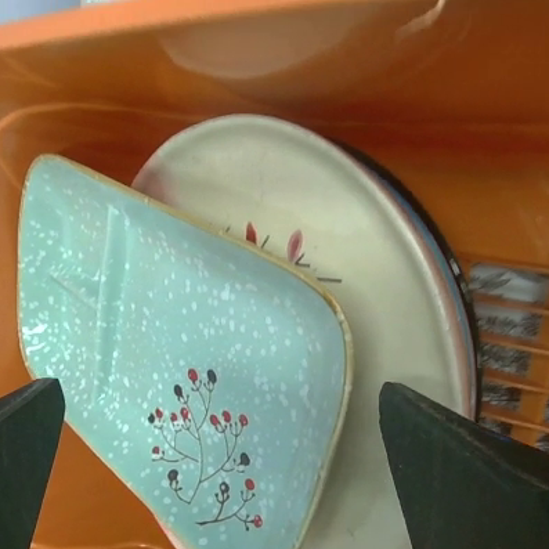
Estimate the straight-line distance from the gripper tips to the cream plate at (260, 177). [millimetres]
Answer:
91 millimetres
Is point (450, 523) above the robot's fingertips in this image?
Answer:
no
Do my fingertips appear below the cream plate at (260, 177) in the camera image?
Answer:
yes
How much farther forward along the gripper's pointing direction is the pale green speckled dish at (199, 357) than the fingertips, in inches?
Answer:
2 inches
